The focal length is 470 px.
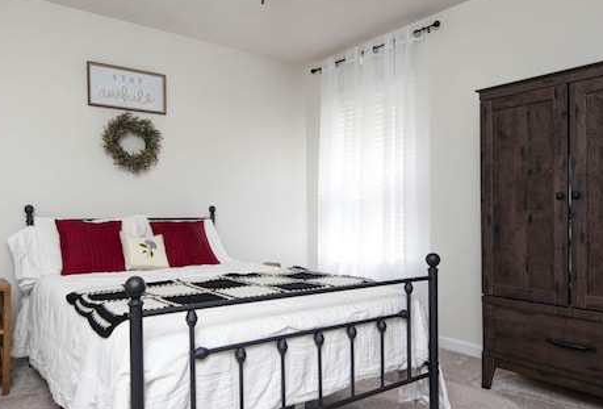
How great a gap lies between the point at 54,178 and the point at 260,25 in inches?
79.2

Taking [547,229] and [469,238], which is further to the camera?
[469,238]

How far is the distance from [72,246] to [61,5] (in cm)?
181

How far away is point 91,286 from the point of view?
7.86ft

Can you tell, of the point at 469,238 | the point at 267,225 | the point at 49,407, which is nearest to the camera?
the point at 49,407

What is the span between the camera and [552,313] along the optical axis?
2.69 meters

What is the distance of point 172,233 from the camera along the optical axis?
11.3ft

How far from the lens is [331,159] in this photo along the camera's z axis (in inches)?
176

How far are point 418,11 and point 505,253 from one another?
195 centimetres

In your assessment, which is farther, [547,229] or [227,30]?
[227,30]

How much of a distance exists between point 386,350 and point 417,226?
5.68 ft

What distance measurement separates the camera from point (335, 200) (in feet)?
14.7

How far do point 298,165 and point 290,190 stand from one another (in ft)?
0.95

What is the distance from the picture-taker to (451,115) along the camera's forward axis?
3664 mm

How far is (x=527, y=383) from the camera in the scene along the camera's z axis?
9.92 feet

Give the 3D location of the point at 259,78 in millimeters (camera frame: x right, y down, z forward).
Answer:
(-417, -1236, 4541)

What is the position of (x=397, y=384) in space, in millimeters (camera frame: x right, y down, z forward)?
(425, 809, 2190)

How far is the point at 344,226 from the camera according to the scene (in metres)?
4.36

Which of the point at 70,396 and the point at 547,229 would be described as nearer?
the point at 70,396

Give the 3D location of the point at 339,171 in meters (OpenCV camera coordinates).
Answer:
(0.35, -0.31, 4.42)

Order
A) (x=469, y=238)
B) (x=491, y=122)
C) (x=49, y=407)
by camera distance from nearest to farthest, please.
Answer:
(x=49, y=407) < (x=491, y=122) < (x=469, y=238)

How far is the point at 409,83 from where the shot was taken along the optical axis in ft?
12.6

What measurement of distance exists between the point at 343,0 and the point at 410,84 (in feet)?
2.89
